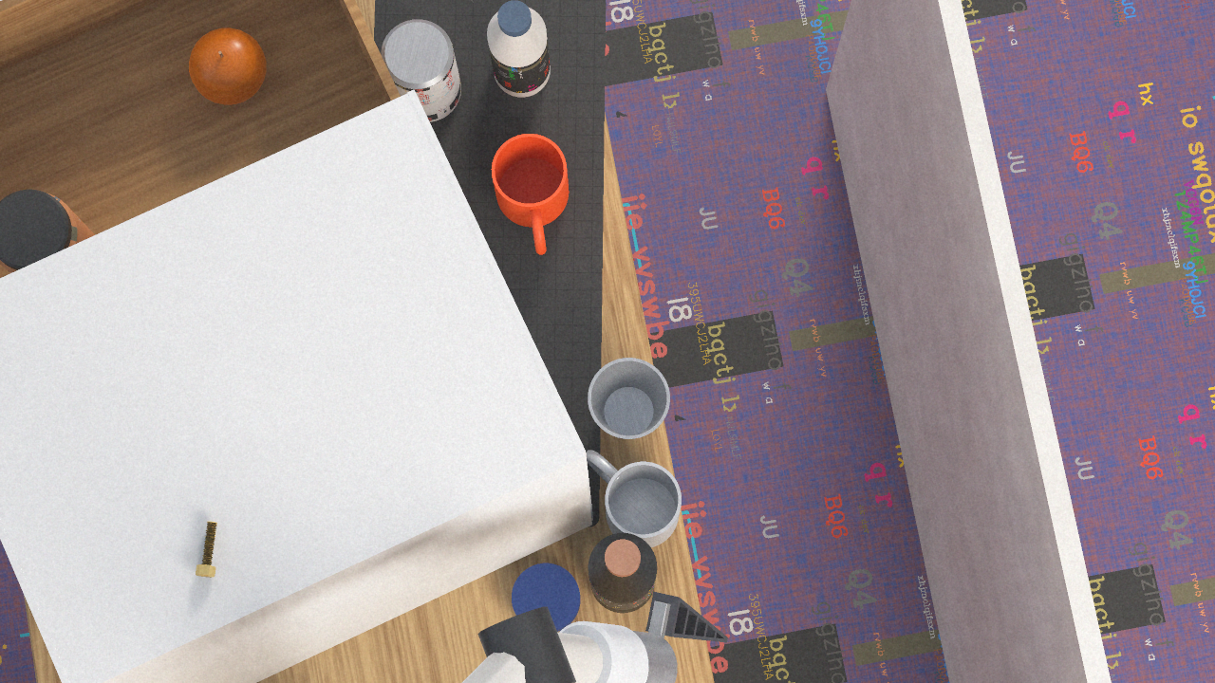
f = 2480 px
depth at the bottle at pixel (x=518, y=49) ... 224 centimetres
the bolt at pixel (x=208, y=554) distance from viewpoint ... 181 centimetres
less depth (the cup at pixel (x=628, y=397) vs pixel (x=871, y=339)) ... the cup at pixel (x=628, y=397)
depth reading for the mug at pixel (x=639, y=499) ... 229 centimetres
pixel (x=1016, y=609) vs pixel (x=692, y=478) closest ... pixel (x=1016, y=609)
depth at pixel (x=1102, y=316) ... 304 centimetres
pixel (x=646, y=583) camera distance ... 214 centimetres
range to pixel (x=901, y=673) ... 297 centimetres
